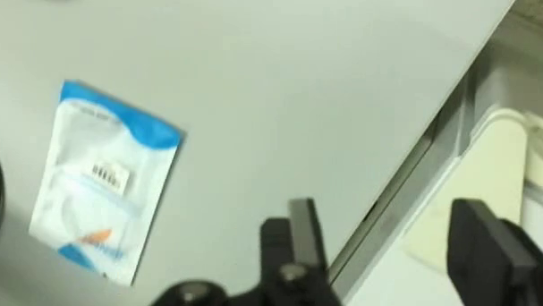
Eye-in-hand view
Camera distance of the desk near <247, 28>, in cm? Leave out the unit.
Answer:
47
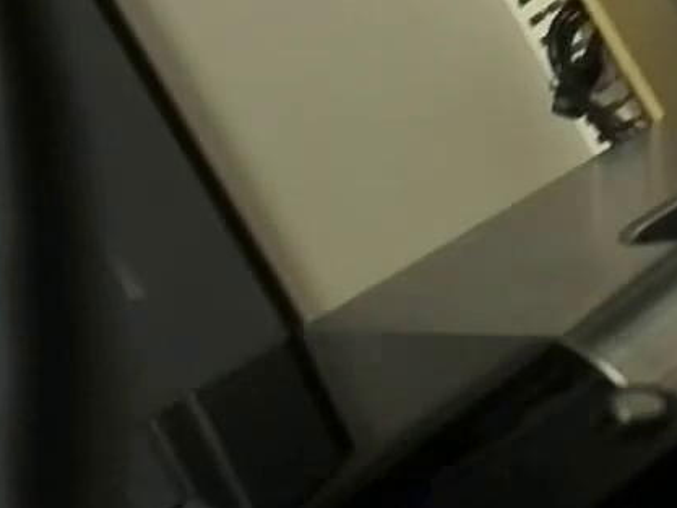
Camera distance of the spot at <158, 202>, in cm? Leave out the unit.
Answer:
59
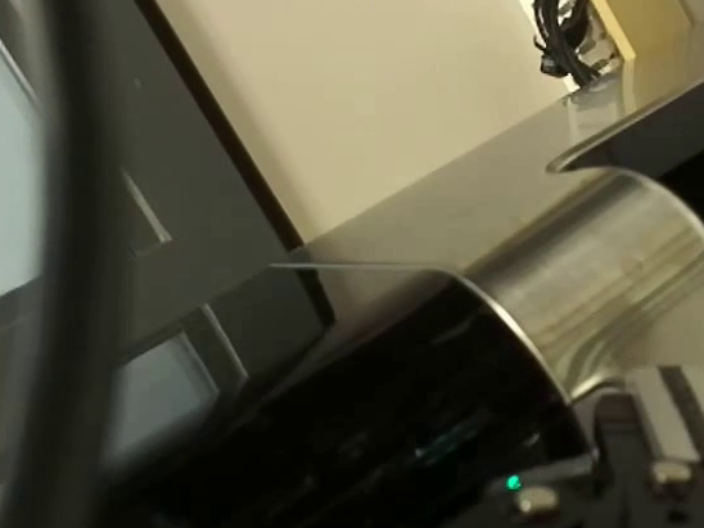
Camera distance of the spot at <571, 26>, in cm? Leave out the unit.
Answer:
56
